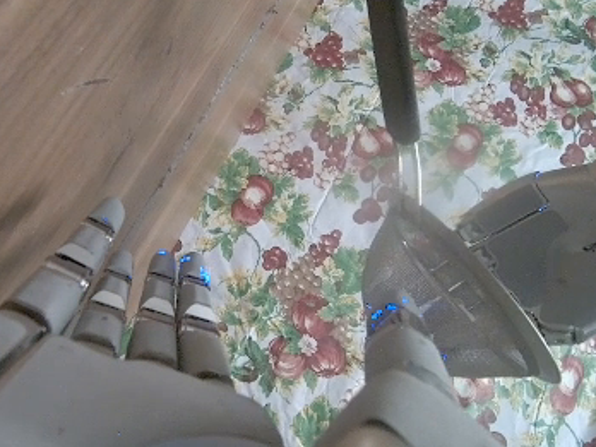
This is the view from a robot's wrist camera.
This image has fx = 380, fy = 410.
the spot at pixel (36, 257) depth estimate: 195 millimetres
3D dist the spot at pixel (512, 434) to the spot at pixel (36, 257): 759 millimetres
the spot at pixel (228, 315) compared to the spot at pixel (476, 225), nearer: The spot at pixel (476, 225)
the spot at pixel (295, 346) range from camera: 629 millimetres
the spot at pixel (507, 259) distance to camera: 339 millimetres
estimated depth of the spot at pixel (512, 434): 689 millimetres
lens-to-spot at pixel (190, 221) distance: 643 millimetres
